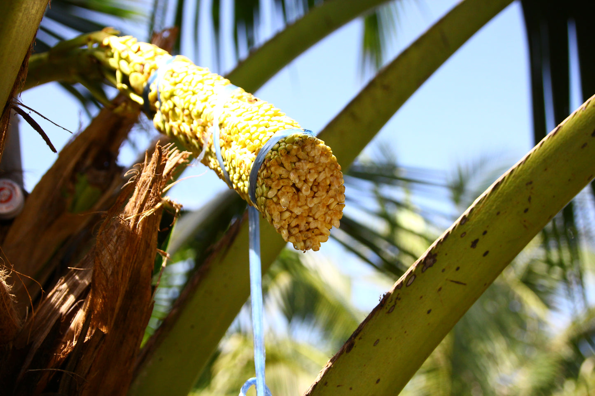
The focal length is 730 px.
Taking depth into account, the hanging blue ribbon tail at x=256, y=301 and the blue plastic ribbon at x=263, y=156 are 13.9 centimetres apart.
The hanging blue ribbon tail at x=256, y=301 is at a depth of 69.3 centimetres.
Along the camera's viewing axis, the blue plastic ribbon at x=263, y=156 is 67.4 centimetres out.
